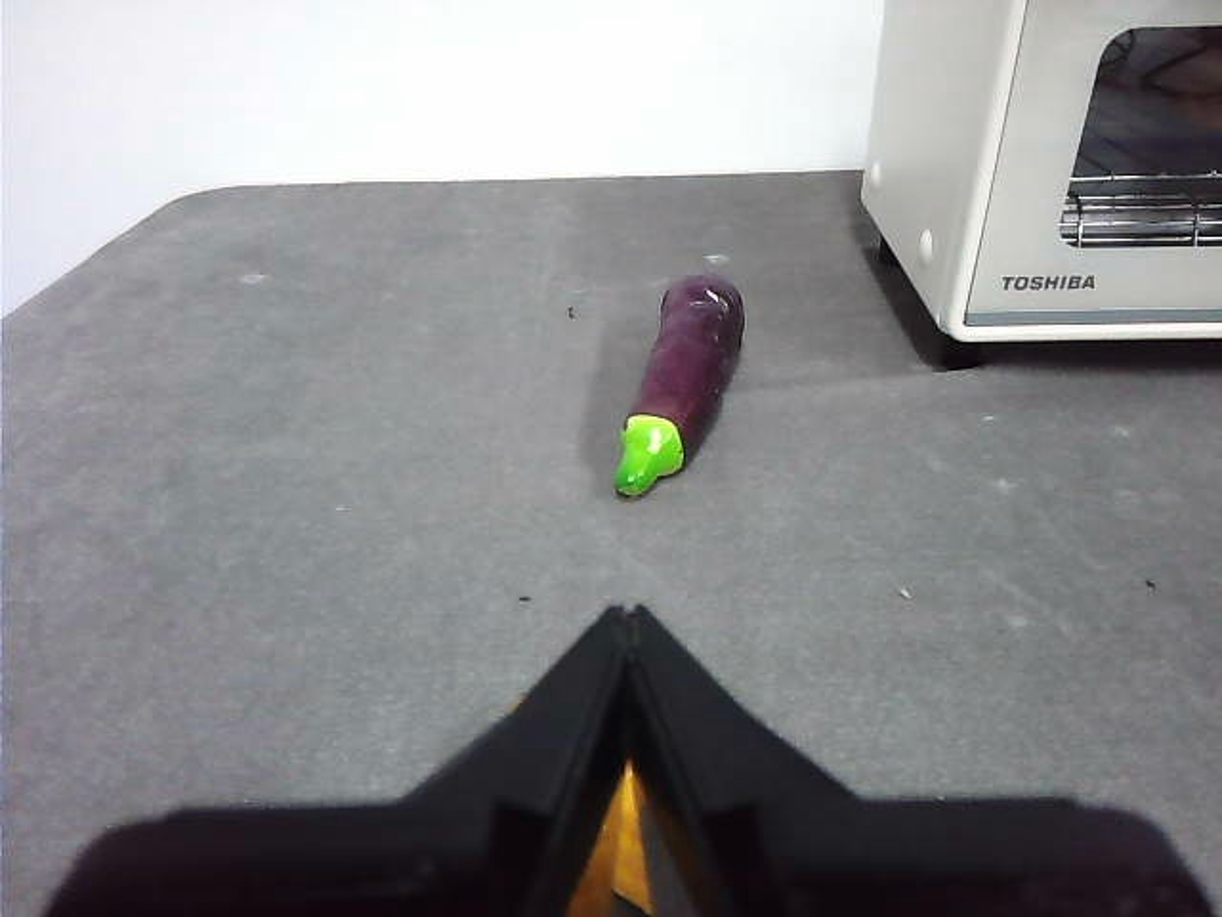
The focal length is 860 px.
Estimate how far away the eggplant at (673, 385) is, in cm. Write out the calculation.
Physical span: about 3.7 cm
Endpoints: (644, 377), (719, 400)
Span in the image = sqrt((719 - 644)^2 + (400 - 377)^2) = 78 px
Depth = focal length * physical span / span in the image = 860 * 3.7 / 78 = 40.8 cm
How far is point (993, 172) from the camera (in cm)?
36.7
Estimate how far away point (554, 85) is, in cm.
71.3
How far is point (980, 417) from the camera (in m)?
0.397
